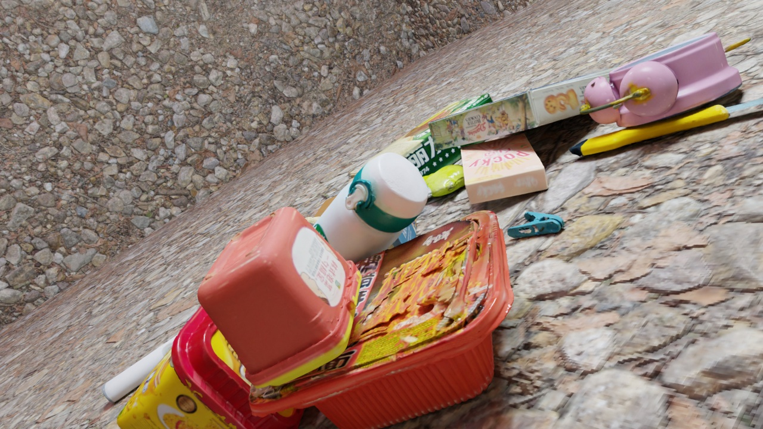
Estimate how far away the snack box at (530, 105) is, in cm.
71.3
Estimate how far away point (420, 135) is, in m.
0.85
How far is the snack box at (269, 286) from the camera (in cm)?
34.4
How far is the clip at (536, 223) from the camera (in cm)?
49.6
